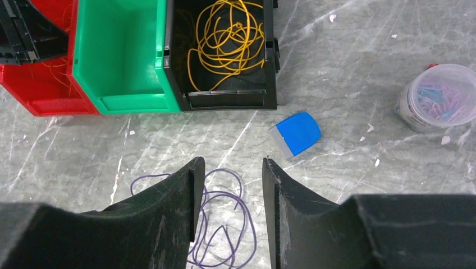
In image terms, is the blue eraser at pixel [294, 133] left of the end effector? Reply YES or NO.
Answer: NO
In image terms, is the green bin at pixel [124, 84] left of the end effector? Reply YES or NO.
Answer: YES
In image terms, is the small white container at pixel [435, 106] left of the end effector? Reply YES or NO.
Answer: NO
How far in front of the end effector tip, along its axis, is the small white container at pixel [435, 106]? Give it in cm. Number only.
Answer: 8.7
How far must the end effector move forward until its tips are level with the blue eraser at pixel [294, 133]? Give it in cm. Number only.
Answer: 10.2
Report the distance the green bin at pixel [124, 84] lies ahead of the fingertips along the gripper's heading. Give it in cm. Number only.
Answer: 20.4
